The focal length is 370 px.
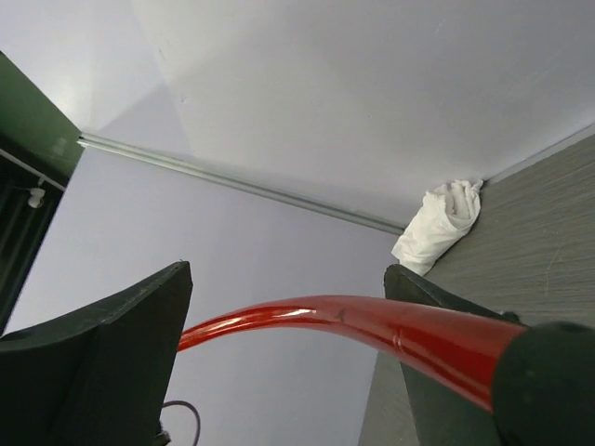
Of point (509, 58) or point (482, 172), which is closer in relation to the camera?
point (509, 58)

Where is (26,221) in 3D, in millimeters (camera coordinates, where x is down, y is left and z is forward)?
(-35, 1666, 2262)

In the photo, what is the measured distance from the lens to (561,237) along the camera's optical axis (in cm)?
41.4

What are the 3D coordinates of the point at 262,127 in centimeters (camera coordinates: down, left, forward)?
(-18.9, 5.7, 69.2)

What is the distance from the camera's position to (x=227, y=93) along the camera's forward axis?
0.612 meters

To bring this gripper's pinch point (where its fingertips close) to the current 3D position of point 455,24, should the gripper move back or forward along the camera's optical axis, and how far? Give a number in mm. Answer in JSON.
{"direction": "forward", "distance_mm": 210}

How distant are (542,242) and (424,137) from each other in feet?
0.745

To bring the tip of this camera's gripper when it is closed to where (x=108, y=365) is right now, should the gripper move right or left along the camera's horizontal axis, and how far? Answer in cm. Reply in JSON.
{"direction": "left", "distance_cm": 4.1}

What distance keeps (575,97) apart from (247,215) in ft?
2.495

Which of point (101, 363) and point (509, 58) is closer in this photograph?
point (101, 363)

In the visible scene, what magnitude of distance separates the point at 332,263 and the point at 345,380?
307mm

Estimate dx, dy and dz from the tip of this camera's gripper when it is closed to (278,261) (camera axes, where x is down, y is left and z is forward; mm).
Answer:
(76, 36, 848)

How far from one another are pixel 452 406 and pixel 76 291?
1042 millimetres

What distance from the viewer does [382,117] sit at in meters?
0.551

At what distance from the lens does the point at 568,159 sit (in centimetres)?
43.8

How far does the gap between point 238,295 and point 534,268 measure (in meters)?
0.698

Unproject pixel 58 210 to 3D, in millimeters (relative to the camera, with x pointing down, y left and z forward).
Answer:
(-45, 630, 972)

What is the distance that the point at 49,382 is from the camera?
0.064 meters

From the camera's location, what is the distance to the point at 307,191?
37.93 inches

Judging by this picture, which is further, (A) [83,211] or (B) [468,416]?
(A) [83,211]

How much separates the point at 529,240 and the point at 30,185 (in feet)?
8.507

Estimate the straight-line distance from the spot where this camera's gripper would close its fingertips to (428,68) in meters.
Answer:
0.381

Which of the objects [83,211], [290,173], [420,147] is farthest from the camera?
[83,211]

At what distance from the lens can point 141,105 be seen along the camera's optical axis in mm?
746

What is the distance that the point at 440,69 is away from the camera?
0.421 m

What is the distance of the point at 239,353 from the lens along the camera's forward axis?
0.943 metres

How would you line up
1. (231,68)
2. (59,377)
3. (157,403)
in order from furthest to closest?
1. (231,68)
2. (157,403)
3. (59,377)
